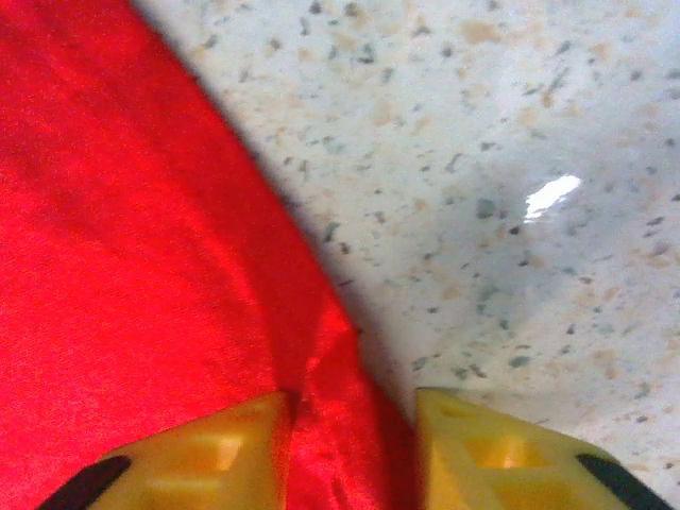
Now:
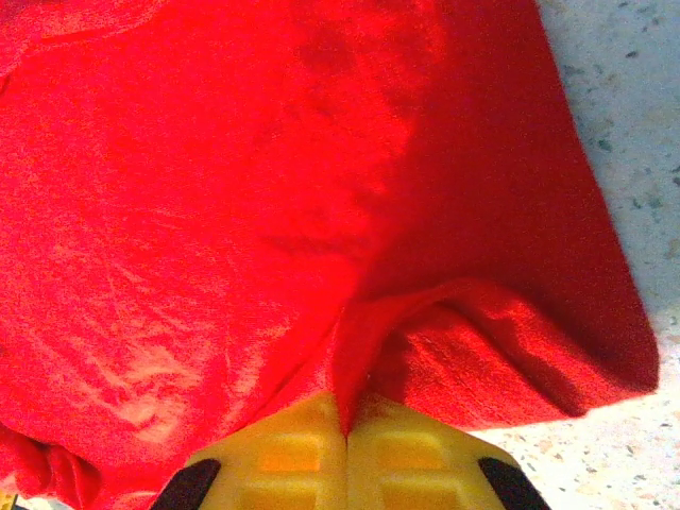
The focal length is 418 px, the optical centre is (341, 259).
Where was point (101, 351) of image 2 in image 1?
out of view
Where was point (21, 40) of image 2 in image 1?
out of view
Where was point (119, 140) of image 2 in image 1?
out of view
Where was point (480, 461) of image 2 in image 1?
on the gripper
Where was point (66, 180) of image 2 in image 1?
out of view
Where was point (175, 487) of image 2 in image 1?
on the gripper
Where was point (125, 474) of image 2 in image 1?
out of view
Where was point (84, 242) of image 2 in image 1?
out of view
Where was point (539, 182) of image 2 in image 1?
moved
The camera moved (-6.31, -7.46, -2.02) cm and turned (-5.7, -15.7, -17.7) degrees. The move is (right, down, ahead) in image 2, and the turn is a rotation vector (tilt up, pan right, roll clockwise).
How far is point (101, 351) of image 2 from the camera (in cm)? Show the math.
Match in image 1: out of view, so can't triangulate
Estimated depth ~ 20.6 cm
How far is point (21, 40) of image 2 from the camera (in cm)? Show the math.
Match in image 1: out of view, so can't triangulate
Estimated depth ~ 13.6 cm
